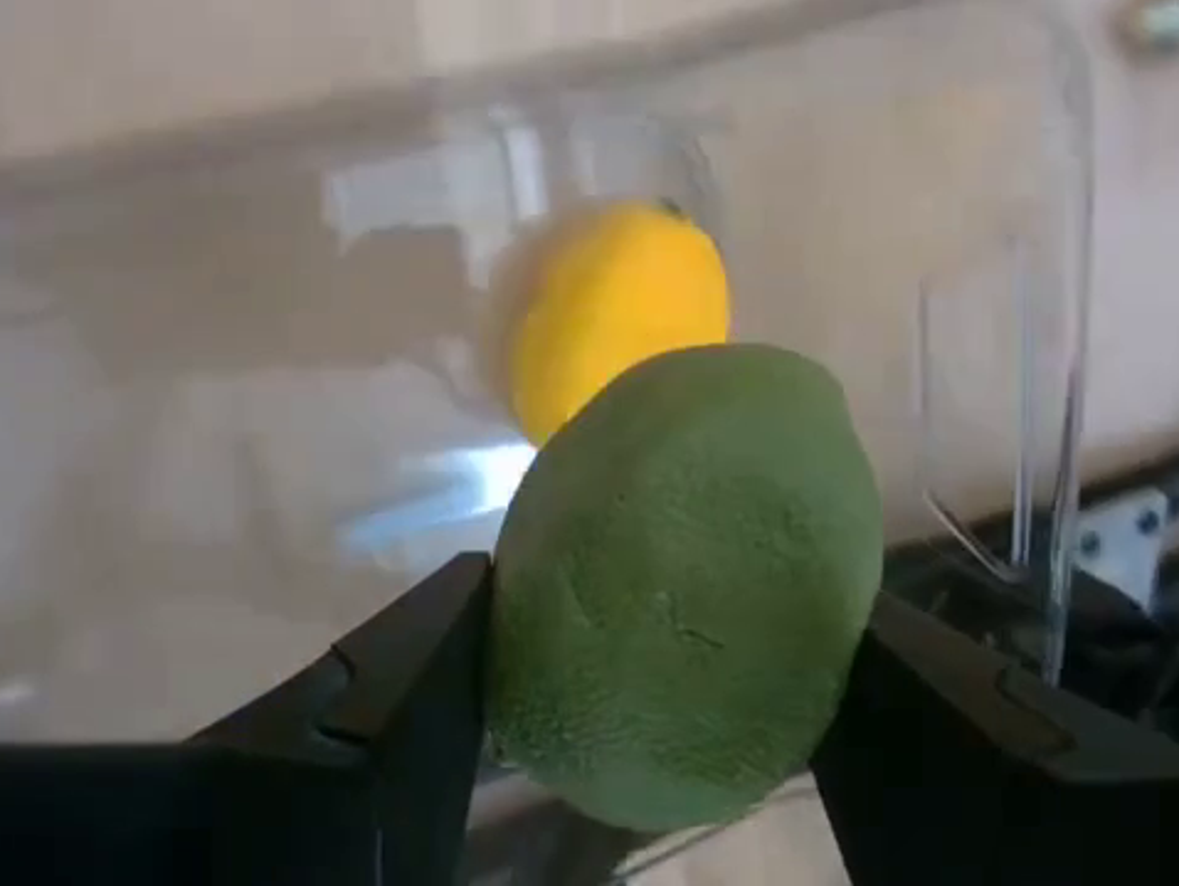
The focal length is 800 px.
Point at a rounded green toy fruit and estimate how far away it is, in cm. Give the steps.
Position in the image: (691, 549)
Endpoints: (607, 821), (756, 345)
Apparent size = √((756 − 607)² + (821 − 345)²) = 499 px
Physical size ≈ 5.3 cm
Depth = focal length × physical size / apparent size = 800 × 5.3 / 499 = 8.5 cm
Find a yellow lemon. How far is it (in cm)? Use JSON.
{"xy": [630, 282], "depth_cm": 18.3}
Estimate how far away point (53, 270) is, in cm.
17.9
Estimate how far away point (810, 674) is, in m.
0.080
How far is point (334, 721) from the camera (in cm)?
6.1
